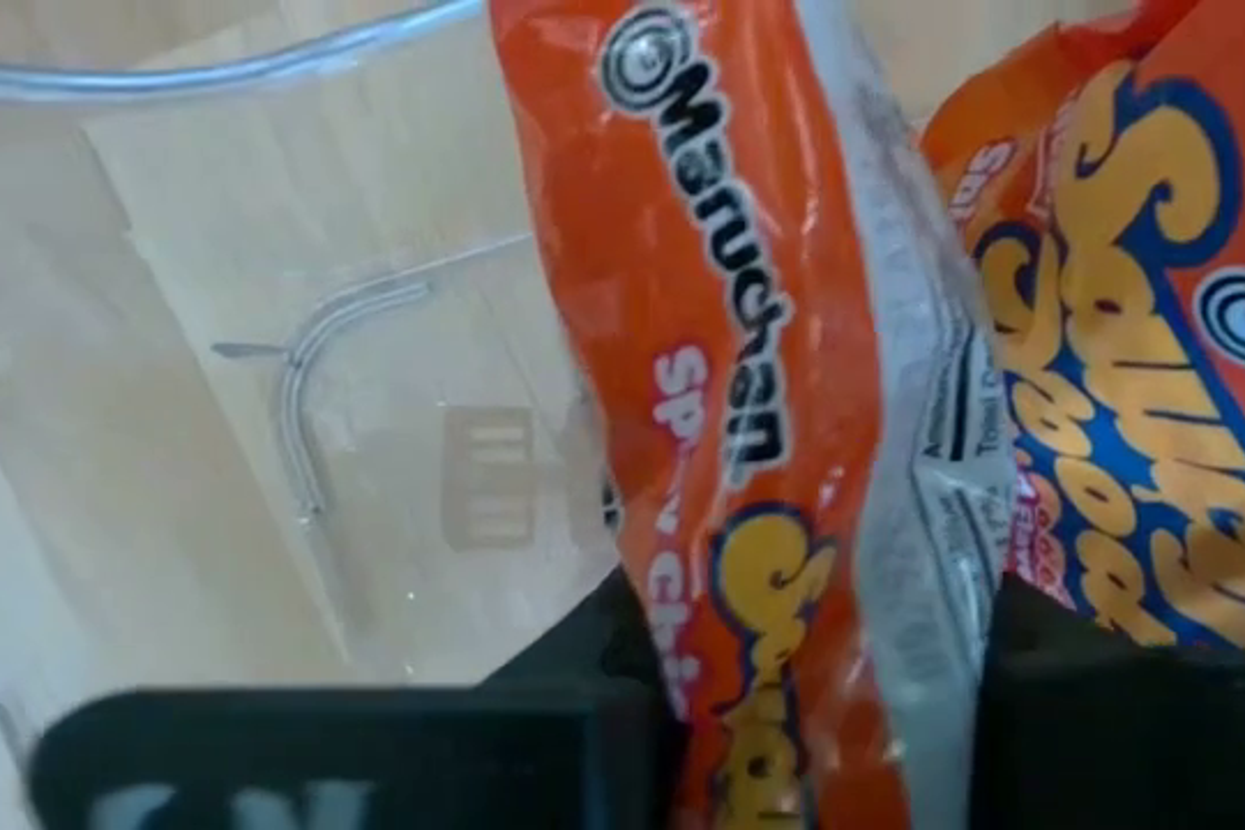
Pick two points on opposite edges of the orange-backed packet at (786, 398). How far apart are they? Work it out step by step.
Real span ~ 3.5 cm
Edge pixels: (607, 441), (987, 351)
Apparent span = sqrt((987 - 607)**2 + (441 - 351)**2) = 391 px
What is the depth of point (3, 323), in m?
0.156
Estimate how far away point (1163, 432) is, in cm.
8.5
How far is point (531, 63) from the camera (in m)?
0.069
